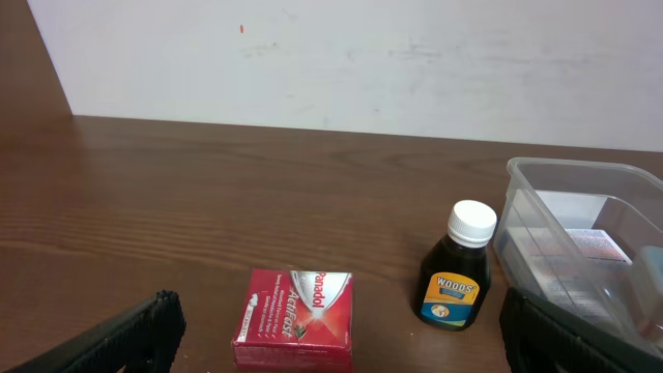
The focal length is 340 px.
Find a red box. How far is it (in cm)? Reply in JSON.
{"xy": [293, 336], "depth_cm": 23.8}
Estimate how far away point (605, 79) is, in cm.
53.9
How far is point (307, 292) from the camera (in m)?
0.27
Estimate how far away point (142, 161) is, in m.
0.51
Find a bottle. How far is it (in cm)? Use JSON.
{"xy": [454, 274], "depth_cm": 24.6}
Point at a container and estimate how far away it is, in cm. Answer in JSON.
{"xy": [587, 278], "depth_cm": 23.8}
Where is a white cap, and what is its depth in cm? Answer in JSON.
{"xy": [472, 219], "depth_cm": 22.9}
